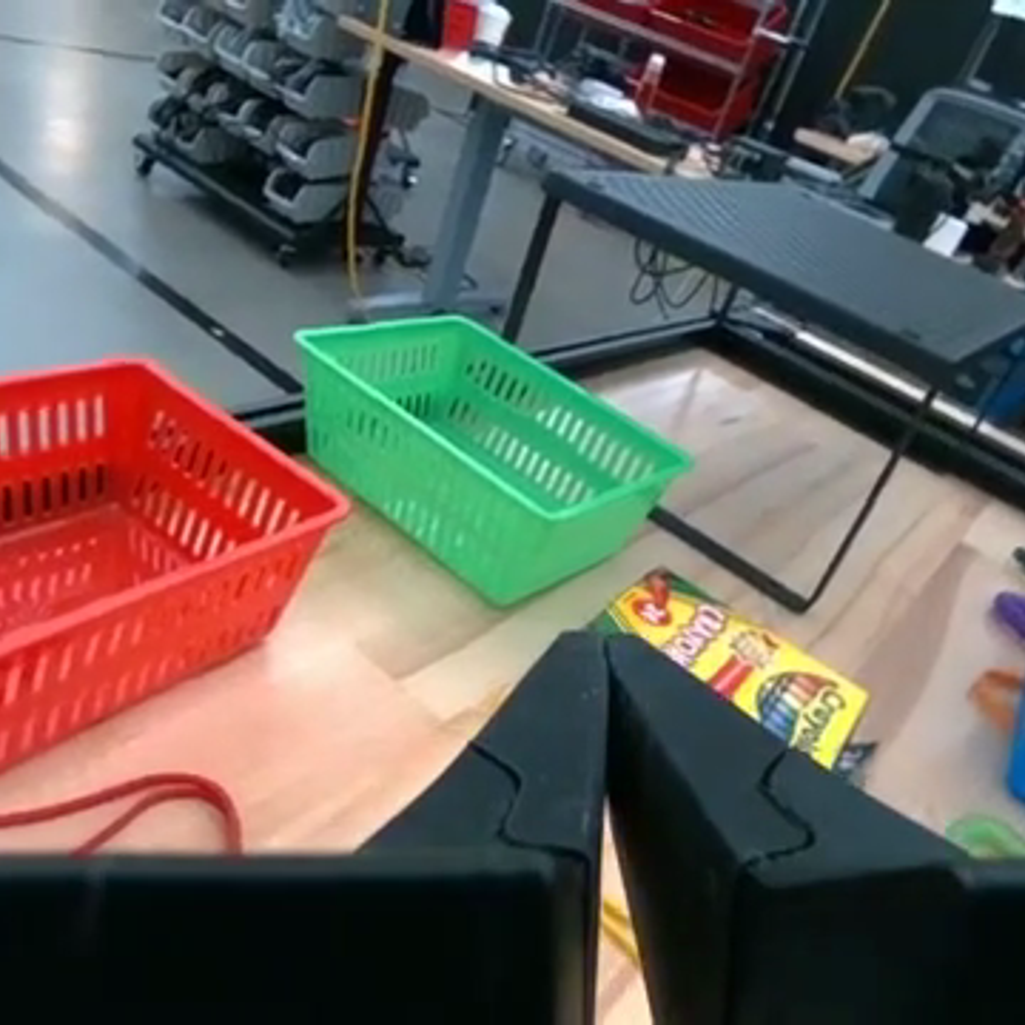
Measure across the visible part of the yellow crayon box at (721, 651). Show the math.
True size ≈ 9.6 cm
Opposite edges: (624, 593), (850, 730)
Size in the image = sqrt((850 - 624)^2 + (730 - 593)^2) = 264 px
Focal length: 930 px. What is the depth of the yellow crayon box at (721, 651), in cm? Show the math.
Depth = focal length * true size / size in the image = 930 * 9.6 / 264 = 33.8 cm
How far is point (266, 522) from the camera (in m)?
0.313
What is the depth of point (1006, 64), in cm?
401.4
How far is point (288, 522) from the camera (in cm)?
30.6
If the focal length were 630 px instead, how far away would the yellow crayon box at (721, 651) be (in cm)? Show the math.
Depth = focal length * true size / size in the image = 630 * 9.6 / 264 = 22.9 cm
